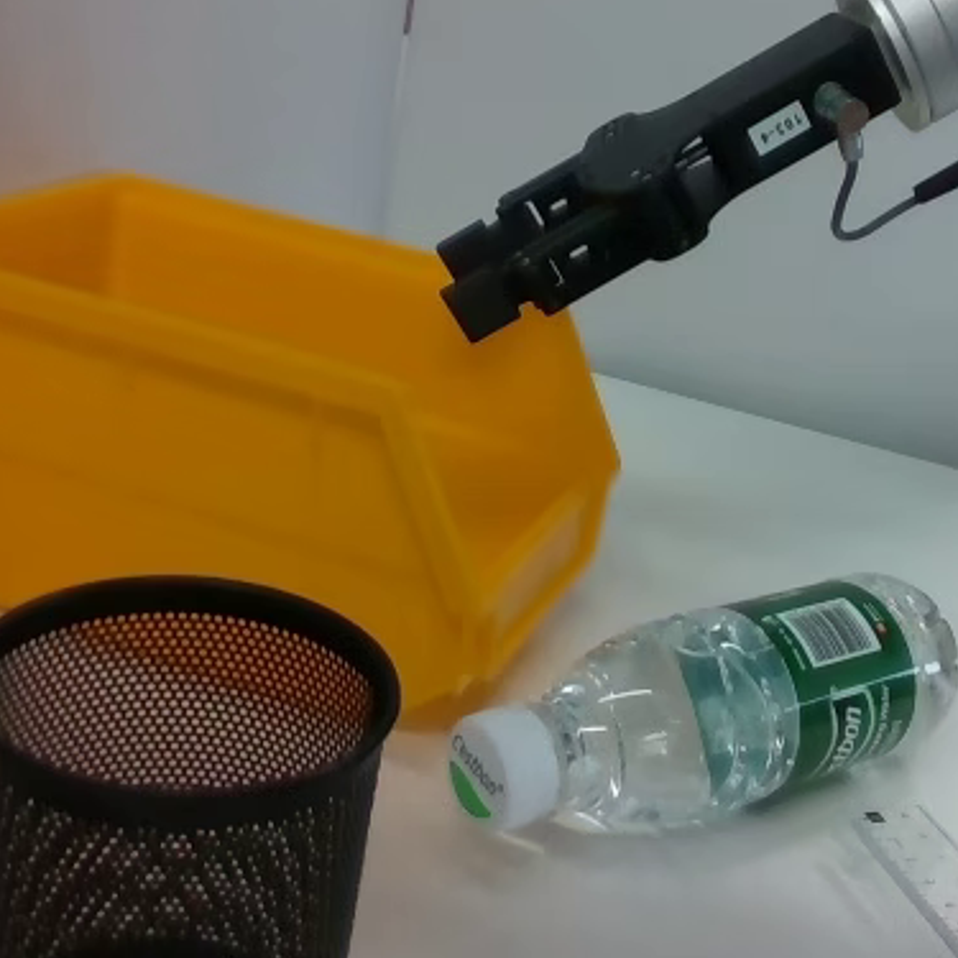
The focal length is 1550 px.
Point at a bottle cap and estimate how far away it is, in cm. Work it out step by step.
Pixel: (504, 760)
Endpoints: (505, 708), (505, 828)
Apparent span = 828 - 708 = 120 px
Physical span ≈ 3.1 cm
Distance = focal length × physical span / apparent span = 1550 × 3.1 / 120 = 40.0 cm
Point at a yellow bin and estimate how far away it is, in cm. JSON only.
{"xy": [146, 379], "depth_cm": 45.1}
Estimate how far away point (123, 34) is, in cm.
57.9
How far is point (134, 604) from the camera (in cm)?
33.0
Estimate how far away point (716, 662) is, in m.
0.445
